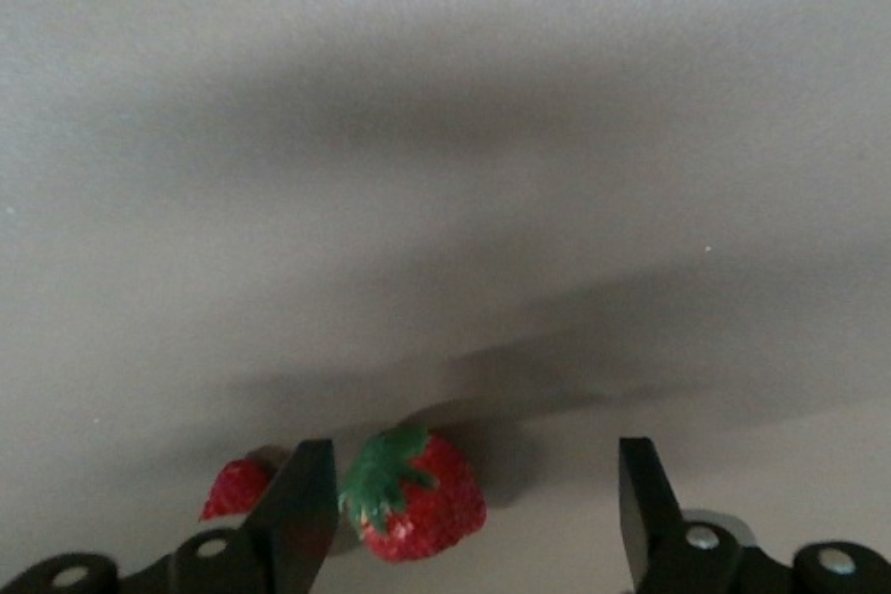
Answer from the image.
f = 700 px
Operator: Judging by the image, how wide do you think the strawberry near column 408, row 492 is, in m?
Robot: 0.031 m.
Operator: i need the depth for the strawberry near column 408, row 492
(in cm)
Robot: 16.5 cm.
